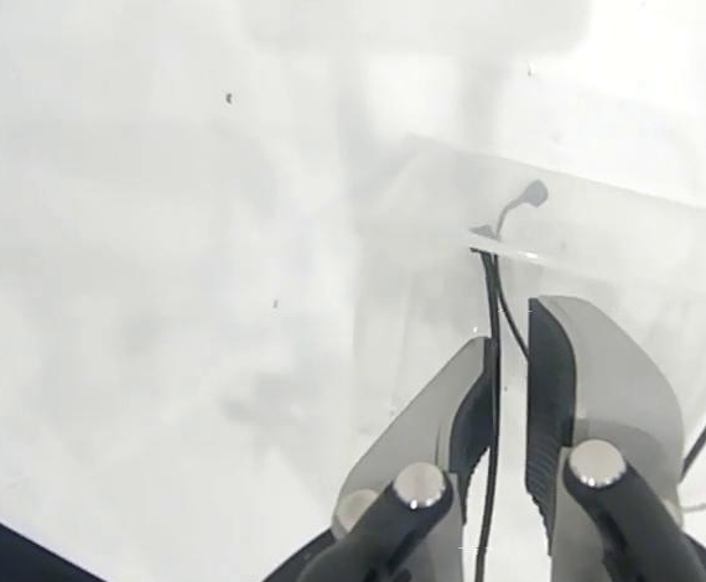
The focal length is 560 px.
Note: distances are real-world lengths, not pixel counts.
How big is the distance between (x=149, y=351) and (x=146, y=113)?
0.066 metres

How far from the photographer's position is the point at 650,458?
0.261 feet

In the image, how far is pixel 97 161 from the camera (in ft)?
0.479

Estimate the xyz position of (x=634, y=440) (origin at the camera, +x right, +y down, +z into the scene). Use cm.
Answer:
(4.6, 2.5, 8.1)

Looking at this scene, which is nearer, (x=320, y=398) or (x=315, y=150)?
(x=315, y=150)

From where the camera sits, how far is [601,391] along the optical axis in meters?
0.086

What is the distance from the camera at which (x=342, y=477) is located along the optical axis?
178mm

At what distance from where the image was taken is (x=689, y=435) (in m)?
0.133

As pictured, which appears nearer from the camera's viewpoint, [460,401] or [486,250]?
[460,401]

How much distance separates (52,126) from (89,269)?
35mm

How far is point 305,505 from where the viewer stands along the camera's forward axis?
0.622 feet

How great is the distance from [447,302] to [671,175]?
0.196 feet

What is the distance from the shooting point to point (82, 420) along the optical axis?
7.64 inches

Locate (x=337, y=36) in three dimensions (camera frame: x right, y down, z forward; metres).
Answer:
(-0.001, -0.049, 0.115)

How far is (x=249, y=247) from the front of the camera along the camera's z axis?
14.5cm

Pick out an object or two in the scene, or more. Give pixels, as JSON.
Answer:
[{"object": "thin black zip tie", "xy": [482, 545]}]

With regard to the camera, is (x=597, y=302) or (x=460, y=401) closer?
(x=460, y=401)
